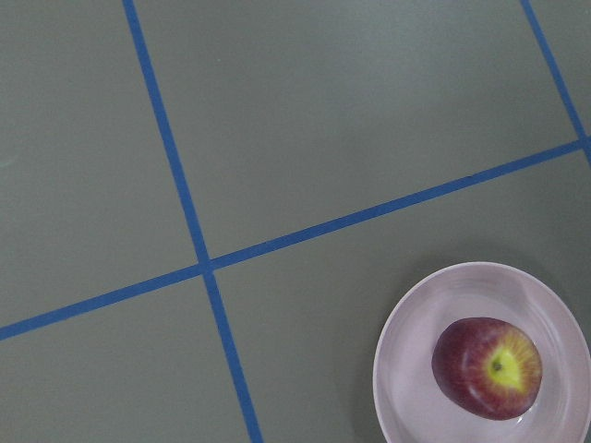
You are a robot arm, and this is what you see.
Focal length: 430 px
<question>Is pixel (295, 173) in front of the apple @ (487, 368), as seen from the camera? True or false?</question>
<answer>False.</answer>
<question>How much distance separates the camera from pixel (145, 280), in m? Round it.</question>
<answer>0.37 m.</answer>
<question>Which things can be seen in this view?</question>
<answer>An apple, a pink plate, a grey surface with blue lines</answer>
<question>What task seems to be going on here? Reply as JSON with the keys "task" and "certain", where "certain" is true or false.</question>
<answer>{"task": "moving a piece of fruit onto or off a dish", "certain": false}</answer>
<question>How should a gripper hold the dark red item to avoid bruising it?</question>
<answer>Gently, around its sides</answer>
